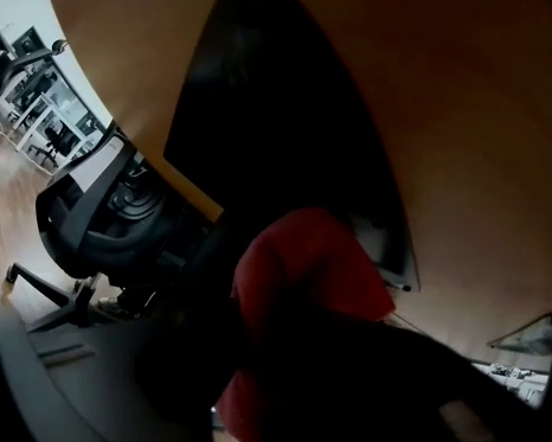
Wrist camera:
Euclidean distance the spot at (120, 136) to the spot at (111, 206) (millimetres)	191
the spot at (120, 136) vs the spot at (260, 314) farther	spot at (120, 136)
range the spot at (111, 262) to the spot at (260, 314) (millimetres)	409
